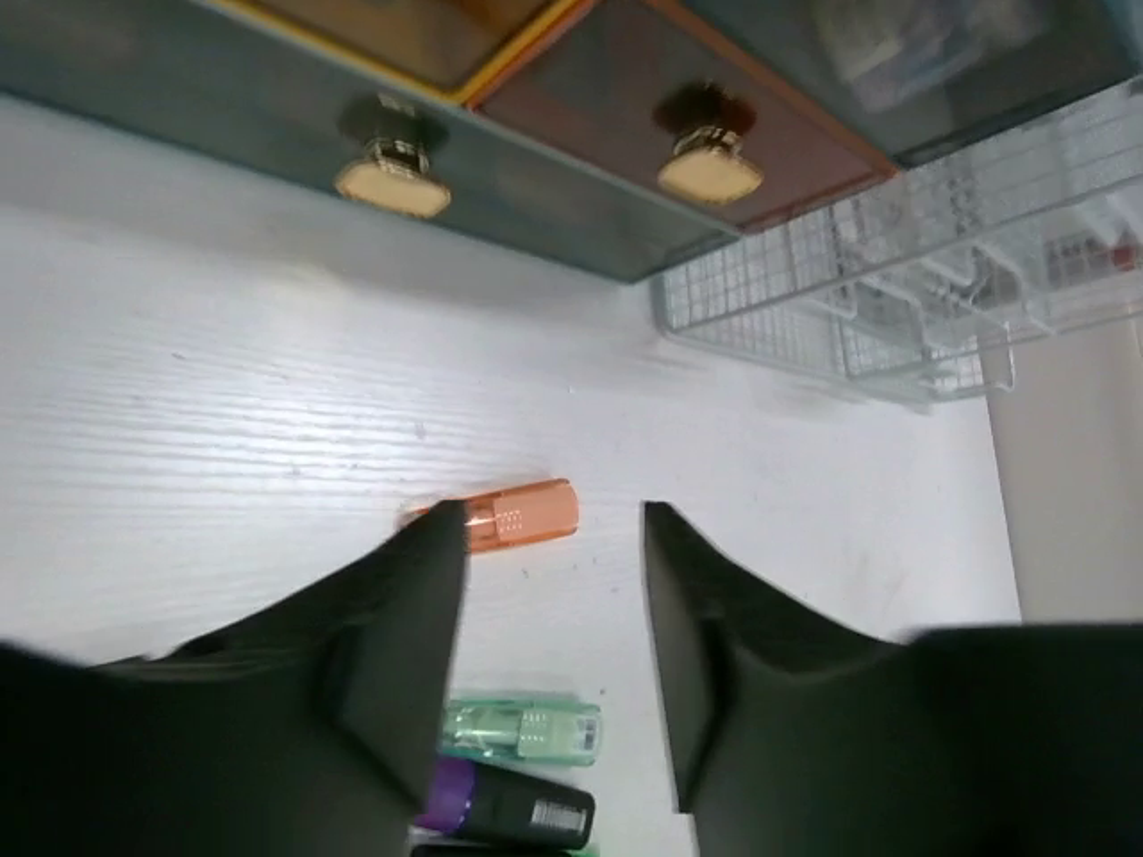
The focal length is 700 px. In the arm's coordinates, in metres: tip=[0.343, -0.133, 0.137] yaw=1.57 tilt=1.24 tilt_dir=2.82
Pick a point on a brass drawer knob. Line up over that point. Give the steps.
Brass drawer knob: pixel (708, 120)
Going straight down, the gripper lands at: (299, 549)
Gap right in the image ~ 0.078 m
Gap up in the image ~ 0.140 m
Image right, in the arm's axes = (cos(yaw), sin(yaw)) = (cos(1.57), sin(1.57)) = (0.001, 1.000)
Image up, in the arm's axes = (-sin(yaw), cos(yaw)) = (-1.000, 0.001)
Move = gap right * image right + gap up * image up = 0.078 * (0.001, 1.000) + 0.140 * (-1.000, 0.001) = (-0.140, 0.078) m
New position = tip + move = (0.343, -0.133) + (-0.140, 0.078) = (0.203, -0.055) m
Distance to move = sqrt((-0.140)**2 + 0.078**2) = 0.160 m
Already lined up (within 0.02 m)? 0.160 >= 0.02, so no
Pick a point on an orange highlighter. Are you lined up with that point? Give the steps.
Orange highlighter: pixel (533, 513)
Going straight down, the gripper lands at: (299, 549)
Gap right in the image ~ 0.097 m
Gap up in the image ~ 0.018 m
Image right, in the arm's axes = (cos(yaw), sin(yaw)) = (cos(1.57), sin(1.57)) = (0.001, 1.000)
Image up, in the arm's axes = (-sin(yaw), cos(yaw)) = (-1.000, 0.001)
Move = gap right * image right + gap up * image up = 0.097 * (0.001, 1.000) + 0.018 * (-1.000, 0.001) = (-0.018, 0.097) m
New position = tip + move = (0.343, -0.133) + (-0.018, 0.097) = (0.325, -0.036) m
Distance to move = sqrt((-0.018)**2 + 0.097**2) = 0.099 m
Lined up (within 0.02 m)? 0.099 >= 0.02, so no
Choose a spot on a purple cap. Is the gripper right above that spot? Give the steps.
Purple cap: pixel (454, 781)
Going straight down, the gripper lands at: (299, 549)
Gap right in the image ~ 0.059 m
Gap up in the image ~ -0.085 m
Image right, in the arm's axes = (cos(yaw), sin(yaw)) = (cos(1.57), sin(1.57)) = (0.001, 1.000)
Image up, in the arm's axes = (-sin(yaw), cos(yaw)) = (-1.000, 0.001)
Move = gap right * image right + gap up * image up = 0.059 * (0.001, 1.000) + (-0.085) * (-1.000, 0.001) = (0.085, 0.059) m
New position = tip + move = (0.343, -0.133) + (0.085, 0.059) = (0.428, -0.074) m
Distance to move = sqrt(0.085**2 + 0.059**2) = 0.103 m
Lined up (within 0.02 m)? 0.103 >= 0.02, so no
